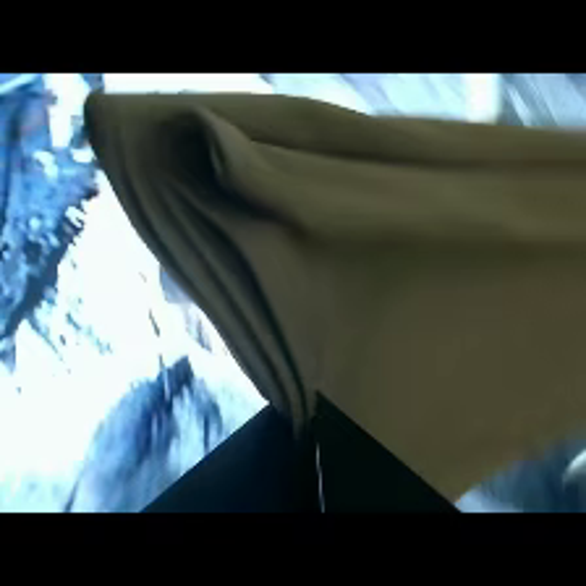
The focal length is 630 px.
Q1. So how far away from us is point <71, 244> in this picture?
A1. approx. 0.218 metres

Q2. Point <19, 427>: more than 0.1 metres from the lens or not? True or false?
A2. true

Q3. Could you tell me how far apart point <71, 244> and point <466, 116> really are?
A3. approx. 0.180 metres

Q4. What distance is point <87, 132> from the camera at?
A4. approx. 0.217 metres

Q5. What's the depth to point <74, 349>?
A5. approx. 0.220 metres

Q6. So how far away from us is point <466, 116> in this picture?
A6. approx. 0.281 metres

Q7. Can you estimate how far point <19, 427> is from point <74, 349>?
A7. approx. 0.032 metres

